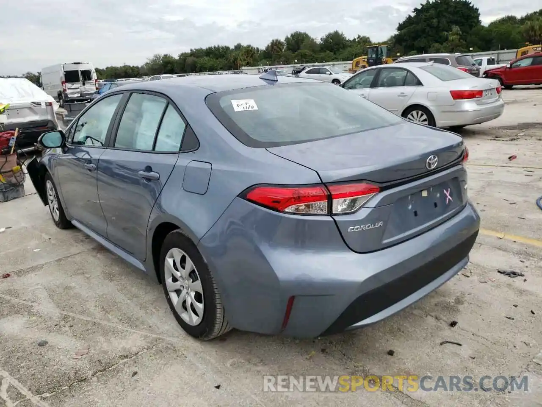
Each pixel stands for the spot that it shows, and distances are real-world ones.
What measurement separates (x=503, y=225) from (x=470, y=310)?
183 cm

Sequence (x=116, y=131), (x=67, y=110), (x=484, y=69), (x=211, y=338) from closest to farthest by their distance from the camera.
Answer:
(x=211, y=338) < (x=116, y=131) < (x=67, y=110) < (x=484, y=69)

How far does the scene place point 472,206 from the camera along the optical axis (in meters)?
2.98

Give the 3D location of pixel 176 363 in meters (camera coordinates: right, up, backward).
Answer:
(-0.57, -0.96, -2.71)

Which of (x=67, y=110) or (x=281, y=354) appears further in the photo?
(x=67, y=110)

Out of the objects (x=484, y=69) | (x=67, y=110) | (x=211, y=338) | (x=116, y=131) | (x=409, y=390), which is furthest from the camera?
(x=484, y=69)

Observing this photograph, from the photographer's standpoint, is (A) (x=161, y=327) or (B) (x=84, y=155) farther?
(B) (x=84, y=155)

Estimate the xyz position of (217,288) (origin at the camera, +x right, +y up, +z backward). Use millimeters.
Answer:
(-304, -485, -2551)

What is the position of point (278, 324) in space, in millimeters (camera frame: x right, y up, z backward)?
(41, -631, -2336)

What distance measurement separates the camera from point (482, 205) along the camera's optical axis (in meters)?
5.15

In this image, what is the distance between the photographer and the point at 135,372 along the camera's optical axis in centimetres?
264

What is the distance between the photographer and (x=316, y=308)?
7.31 feet

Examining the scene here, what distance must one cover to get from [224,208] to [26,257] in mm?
3099

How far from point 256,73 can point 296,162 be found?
1.90 m

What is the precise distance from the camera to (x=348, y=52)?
73.5 meters

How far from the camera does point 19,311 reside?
3.43 meters

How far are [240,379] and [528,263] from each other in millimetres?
2622

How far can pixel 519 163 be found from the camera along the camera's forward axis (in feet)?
22.8

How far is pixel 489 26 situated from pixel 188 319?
7098 centimetres

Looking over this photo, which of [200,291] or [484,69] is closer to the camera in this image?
[200,291]

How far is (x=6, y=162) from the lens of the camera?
21.6 ft

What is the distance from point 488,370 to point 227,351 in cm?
152

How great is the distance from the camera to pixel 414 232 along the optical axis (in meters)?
2.43
